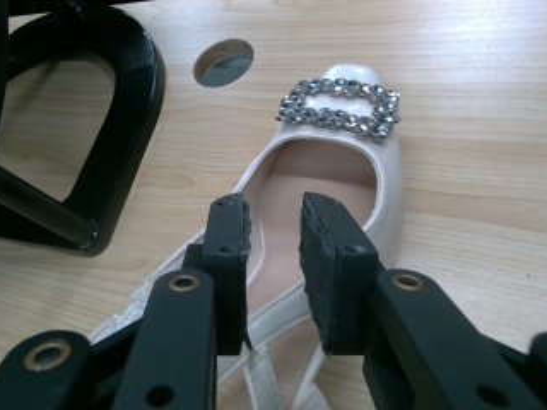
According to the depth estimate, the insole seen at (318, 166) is 21 cm from the camera.
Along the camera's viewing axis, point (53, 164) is 28 cm out.
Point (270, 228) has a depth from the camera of 21 cm.
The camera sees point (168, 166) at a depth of 25 cm.
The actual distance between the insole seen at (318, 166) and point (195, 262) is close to 14 cm.
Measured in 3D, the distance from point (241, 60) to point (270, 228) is 15 cm.
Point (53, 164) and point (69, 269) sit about 10 cm from each other.
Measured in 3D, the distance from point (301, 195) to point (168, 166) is 10 cm.
